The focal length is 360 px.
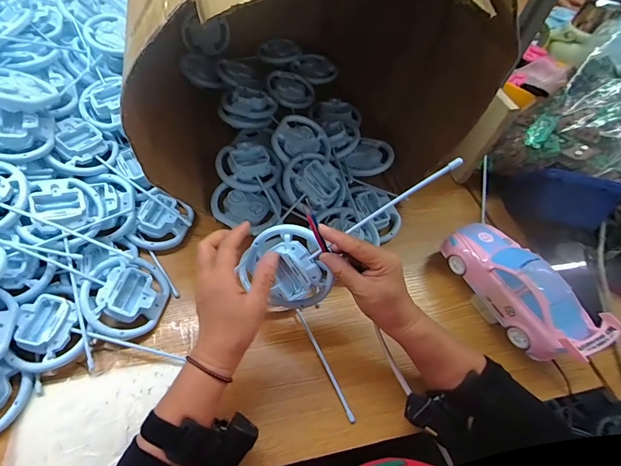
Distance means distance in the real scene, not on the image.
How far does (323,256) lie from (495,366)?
0.219 meters

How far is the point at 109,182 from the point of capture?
0.495 meters

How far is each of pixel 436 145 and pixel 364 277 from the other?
0.953 ft

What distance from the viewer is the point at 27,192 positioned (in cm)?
40.5

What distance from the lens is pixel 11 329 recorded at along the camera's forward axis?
14.24 inches

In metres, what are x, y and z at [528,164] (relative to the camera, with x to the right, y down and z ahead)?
(0.321, -0.102, 0.577)

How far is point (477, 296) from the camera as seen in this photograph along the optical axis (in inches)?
20.21

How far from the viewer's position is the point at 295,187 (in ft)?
1.801

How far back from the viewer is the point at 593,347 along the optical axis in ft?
1.355

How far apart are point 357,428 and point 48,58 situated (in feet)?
2.203

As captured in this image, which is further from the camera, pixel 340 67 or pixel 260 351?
pixel 340 67

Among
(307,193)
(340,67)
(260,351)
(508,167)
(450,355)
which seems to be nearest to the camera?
(450,355)

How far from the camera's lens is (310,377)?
44.2 centimetres

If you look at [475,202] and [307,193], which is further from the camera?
[475,202]

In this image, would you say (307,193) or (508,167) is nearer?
(307,193)

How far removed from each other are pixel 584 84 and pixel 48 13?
0.853m

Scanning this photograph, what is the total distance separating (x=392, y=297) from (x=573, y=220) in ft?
1.286

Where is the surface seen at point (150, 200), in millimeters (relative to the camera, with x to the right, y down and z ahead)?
(-237, -48, 506)

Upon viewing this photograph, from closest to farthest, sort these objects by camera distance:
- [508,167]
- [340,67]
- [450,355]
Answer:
[450,355] < [508,167] < [340,67]

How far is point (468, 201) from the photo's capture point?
636 mm

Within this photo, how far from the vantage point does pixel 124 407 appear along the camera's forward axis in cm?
38.3

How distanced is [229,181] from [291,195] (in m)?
0.097

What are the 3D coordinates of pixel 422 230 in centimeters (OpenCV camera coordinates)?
(17.5, -0.5, 59.9)
